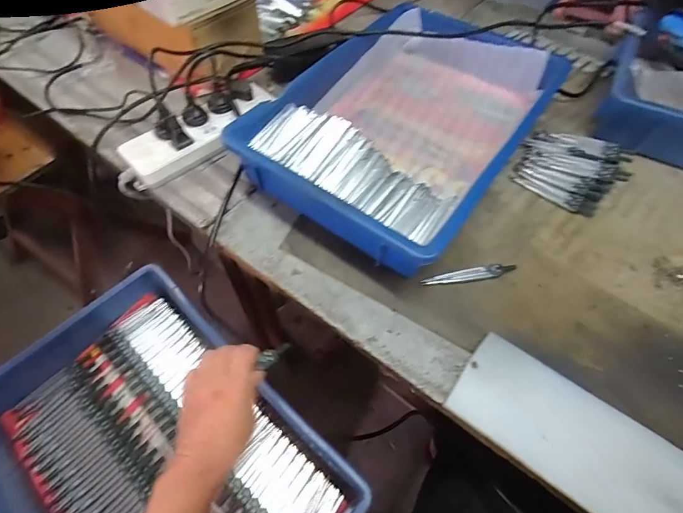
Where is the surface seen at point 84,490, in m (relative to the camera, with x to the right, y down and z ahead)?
(-0.303, 0.276, 0.416)

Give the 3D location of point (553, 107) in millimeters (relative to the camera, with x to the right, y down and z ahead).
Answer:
(333, -234, 587)

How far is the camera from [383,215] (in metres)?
0.421

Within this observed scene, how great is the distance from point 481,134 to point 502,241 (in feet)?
0.609

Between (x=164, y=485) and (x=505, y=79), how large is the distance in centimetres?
66.8

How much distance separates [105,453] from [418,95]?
2.184 feet

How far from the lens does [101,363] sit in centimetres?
50.4

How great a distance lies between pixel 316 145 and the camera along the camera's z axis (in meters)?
0.424

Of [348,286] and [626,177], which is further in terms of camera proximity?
[626,177]

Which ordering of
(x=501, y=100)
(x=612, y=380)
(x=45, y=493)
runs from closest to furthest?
1. (x=612, y=380)
2. (x=45, y=493)
3. (x=501, y=100)

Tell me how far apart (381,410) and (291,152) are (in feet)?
2.386

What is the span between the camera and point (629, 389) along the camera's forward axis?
0.356 m

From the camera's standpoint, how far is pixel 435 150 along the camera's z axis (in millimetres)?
518

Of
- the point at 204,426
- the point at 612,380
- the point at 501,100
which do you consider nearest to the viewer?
the point at 204,426

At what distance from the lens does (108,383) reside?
493 millimetres

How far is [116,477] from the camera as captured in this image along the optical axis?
0.421m

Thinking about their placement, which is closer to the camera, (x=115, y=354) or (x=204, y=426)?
(x=204, y=426)

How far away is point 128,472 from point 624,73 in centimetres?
80.8

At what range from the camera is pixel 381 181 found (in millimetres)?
434

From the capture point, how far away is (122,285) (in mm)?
517

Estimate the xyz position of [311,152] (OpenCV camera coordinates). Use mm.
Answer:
(-35, -120, 423)

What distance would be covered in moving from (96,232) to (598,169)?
1.059 m

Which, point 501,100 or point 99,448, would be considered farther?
point 501,100
